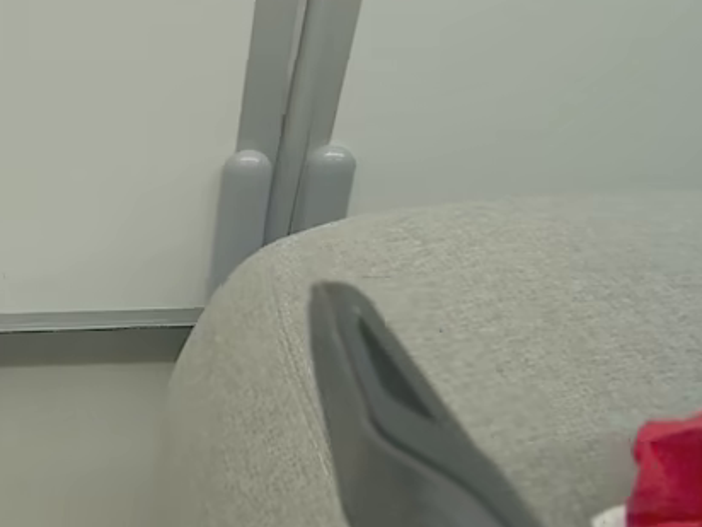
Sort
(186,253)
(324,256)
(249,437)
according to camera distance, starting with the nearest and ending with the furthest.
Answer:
1. (249,437)
2. (324,256)
3. (186,253)

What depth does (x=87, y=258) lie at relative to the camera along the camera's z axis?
0.657 metres

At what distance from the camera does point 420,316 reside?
1.118 feet

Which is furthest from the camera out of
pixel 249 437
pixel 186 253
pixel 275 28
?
pixel 186 253

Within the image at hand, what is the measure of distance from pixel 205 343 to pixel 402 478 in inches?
12.13

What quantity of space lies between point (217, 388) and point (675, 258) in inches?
7.58

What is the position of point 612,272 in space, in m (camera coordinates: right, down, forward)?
(0.099, 0.003, 0.369)

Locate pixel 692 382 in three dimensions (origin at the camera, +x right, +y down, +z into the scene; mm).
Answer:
(109, 39, 317)

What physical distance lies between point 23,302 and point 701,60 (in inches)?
22.44

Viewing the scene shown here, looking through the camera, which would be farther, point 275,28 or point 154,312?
point 154,312

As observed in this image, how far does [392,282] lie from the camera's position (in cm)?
35.9

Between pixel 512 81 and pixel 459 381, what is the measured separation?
430mm

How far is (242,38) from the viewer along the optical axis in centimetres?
59.6

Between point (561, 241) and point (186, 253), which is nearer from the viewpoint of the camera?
point (561, 241)

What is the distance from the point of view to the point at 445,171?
2.376 feet

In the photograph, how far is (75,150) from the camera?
599mm

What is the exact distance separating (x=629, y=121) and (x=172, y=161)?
0.370m

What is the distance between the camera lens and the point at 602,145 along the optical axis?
758 mm

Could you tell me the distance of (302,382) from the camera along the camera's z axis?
0.327 m

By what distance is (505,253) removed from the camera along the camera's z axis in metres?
0.376

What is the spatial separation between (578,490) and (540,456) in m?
0.015

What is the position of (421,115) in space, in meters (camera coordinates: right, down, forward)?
(0.052, -0.116, 0.686)
